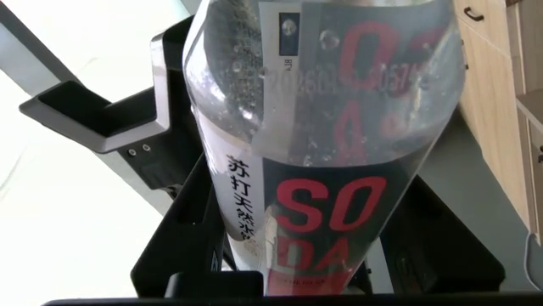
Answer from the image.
[request] Please tell me the depth of point (191, 237) as seen from the camera. [cm] Number only.
[reply] 7.6
[request] Any idea how far point (191, 237) is from point (454, 203) (cm)? Number only.
[reply] 160.0
[request] Point (527, 255) is how far from the camera (cm)? Number only.
[reply] 103.9
[request] In the actual world, point (534, 183) is how far from point (541, 41) (cm)? Number only.
[reply] 44.5
[request] Tell me if point (534, 183) is nearer to the camera than 60 cm. (yes/no)
[reply] No.
[request] Work out how far point (178, 150) is from the camera's viewpoint. [cm] Number only.
[reply] 26.9
[request] What's the range from the camera to point (454, 203) (cm)? Number only.
[reply] 135.7
[request] Is point (541, 41) less than 100 cm from the camera? (yes/no)
[reply] Yes.
